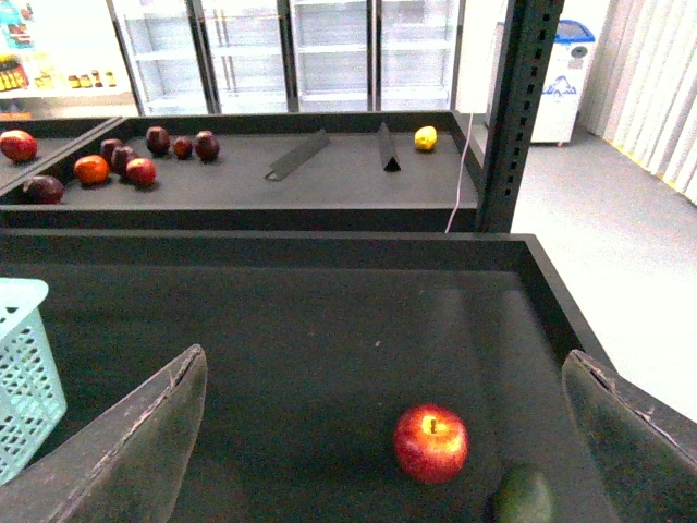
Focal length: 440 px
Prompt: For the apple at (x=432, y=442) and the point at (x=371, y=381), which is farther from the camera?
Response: I think the point at (x=371, y=381).

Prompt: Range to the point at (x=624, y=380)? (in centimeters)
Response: Roughly 8.4cm.

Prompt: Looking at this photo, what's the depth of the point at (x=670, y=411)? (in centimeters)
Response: Depth: 7.7cm.

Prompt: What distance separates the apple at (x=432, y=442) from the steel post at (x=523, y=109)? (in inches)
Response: roughly 20.8in

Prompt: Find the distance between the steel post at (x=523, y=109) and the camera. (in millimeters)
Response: Estimated at 689mm.

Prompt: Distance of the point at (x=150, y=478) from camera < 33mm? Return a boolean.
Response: false

